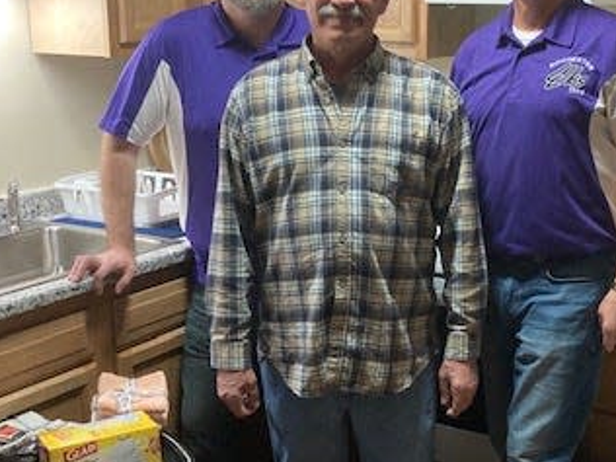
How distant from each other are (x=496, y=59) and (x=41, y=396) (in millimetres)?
1156

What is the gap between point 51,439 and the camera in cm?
189

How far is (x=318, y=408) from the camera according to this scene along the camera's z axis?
2002 mm

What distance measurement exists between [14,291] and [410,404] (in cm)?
83

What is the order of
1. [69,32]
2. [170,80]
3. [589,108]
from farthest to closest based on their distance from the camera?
[69,32] > [170,80] > [589,108]

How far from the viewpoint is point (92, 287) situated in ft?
7.25

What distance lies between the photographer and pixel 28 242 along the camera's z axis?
9.05 ft

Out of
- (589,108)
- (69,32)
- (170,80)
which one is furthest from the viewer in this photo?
(69,32)

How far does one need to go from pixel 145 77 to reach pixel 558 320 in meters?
1.02

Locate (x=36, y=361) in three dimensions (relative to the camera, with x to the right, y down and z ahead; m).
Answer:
(-0.55, 0.27, 2.15)

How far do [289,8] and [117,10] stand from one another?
51cm

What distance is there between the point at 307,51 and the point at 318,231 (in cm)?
34

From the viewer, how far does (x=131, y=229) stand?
230 centimetres

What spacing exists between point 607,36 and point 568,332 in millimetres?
578

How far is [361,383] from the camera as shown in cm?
193

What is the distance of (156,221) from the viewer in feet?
8.76

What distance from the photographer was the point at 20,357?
212cm

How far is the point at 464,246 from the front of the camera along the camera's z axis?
192 cm

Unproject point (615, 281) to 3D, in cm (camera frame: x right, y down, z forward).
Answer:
(61, 10, 196)

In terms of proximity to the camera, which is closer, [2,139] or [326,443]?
[326,443]

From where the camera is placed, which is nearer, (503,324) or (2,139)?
(503,324)

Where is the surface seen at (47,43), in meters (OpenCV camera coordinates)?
(-0.68, -0.49, 2.81)
